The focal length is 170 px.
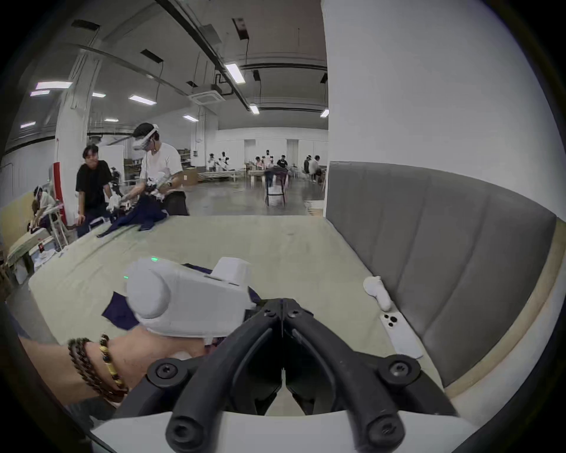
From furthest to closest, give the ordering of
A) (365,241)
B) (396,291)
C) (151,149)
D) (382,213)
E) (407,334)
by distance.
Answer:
(151,149) > (365,241) > (382,213) > (396,291) > (407,334)

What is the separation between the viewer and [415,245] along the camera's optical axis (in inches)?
13.02

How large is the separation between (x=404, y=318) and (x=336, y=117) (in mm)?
1396

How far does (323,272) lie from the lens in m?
0.558

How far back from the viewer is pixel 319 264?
1.993 feet

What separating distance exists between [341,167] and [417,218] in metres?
0.574

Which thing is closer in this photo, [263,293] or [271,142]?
[263,293]

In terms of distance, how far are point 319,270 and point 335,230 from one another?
0.408 metres

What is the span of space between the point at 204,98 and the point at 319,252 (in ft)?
20.797

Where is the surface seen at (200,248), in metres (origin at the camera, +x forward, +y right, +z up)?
(0.680, -0.364, -0.096)

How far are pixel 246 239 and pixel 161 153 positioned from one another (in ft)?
3.850

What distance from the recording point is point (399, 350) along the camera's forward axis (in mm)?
249

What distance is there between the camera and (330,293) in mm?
461

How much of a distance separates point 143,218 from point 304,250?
1.117 m

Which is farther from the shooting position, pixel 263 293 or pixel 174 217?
pixel 174 217

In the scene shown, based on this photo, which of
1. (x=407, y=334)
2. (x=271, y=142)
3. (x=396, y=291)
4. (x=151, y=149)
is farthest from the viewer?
(x=271, y=142)

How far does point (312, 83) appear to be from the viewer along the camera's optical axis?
6339 millimetres

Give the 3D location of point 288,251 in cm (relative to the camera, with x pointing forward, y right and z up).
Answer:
(69.3, 2.3, -10.1)

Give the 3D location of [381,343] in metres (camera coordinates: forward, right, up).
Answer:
(0.282, 0.227, -0.269)

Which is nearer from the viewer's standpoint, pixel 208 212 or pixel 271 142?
pixel 208 212

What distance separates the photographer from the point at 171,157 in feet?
3.806

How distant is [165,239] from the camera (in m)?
0.738

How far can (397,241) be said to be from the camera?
0.404 metres
